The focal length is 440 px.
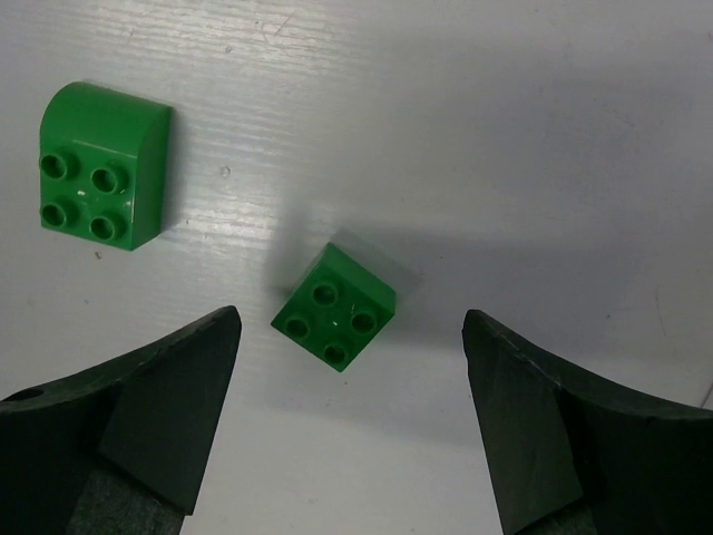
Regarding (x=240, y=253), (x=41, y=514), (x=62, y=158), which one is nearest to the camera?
(x=41, y=514)

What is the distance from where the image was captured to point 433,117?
0.139 meters

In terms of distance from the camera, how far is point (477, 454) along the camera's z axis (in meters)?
0.189

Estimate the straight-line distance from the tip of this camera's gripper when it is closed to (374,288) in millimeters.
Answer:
14

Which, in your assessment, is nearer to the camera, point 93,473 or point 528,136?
point 93,473

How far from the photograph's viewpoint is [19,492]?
0.060m

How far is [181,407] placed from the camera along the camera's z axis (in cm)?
10.6

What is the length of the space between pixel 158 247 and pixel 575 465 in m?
0.150

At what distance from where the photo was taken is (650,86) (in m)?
0.132

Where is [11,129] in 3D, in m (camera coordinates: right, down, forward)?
(-0.123, -0.047, 0.150)

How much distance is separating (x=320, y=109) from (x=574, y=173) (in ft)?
0.280

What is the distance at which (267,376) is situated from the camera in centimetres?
18.0

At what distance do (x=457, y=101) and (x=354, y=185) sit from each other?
42 millimetres

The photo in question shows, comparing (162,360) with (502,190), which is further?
(502,190)

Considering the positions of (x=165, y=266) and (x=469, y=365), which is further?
(x=165, y=266)

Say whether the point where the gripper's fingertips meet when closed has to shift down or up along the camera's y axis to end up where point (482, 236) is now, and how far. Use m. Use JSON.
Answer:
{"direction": "up", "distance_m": 0.028}

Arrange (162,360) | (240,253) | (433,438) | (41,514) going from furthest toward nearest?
(433,438) > (240,253) > (162,360) > (41,514)

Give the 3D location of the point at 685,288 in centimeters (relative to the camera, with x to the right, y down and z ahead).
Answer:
(11.4, 0.8, 15.5)

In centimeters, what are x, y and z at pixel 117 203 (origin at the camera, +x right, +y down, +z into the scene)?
(-7.9, -2.0, 13.9)

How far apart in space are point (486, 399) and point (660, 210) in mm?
89

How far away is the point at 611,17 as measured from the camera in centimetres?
12.6

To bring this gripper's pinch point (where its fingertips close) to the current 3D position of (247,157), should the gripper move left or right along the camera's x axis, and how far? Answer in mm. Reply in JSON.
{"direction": "left", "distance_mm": 35}

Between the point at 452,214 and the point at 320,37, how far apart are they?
0.070 m

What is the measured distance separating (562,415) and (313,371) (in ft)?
0.391

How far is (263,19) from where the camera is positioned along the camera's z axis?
0.133 m

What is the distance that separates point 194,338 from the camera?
114mm

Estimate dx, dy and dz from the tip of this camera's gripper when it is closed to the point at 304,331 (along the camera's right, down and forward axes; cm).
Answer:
(-1.5, 0.4, 0.1)
